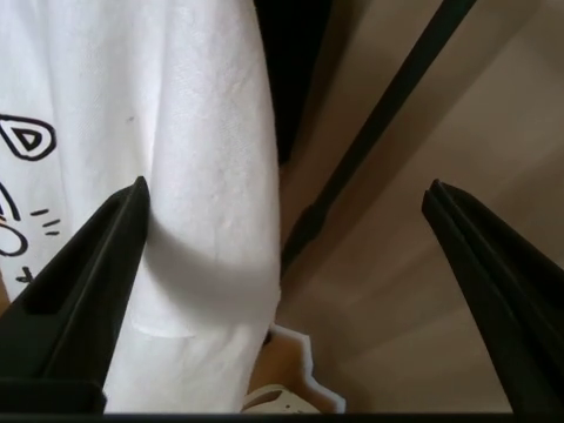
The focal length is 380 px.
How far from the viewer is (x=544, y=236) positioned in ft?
1.620

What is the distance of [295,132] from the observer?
2.485 feet

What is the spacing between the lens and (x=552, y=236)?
0.487 meters

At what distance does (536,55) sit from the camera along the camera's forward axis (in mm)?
404

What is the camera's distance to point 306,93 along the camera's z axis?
0.679 metres
